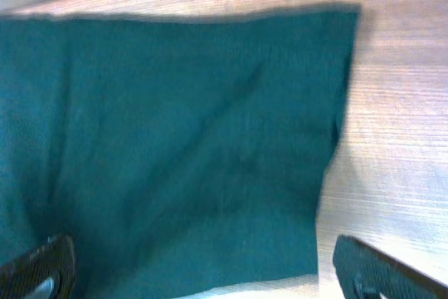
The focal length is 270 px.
Right or left: which way to slide the gripper toward the dark fabric at (153, 128)? Confirmed: left.
how far ahead along the gripper direction is the dark fabric at (153, 128)
I need it in millimetres. 189mm along the approach axis.
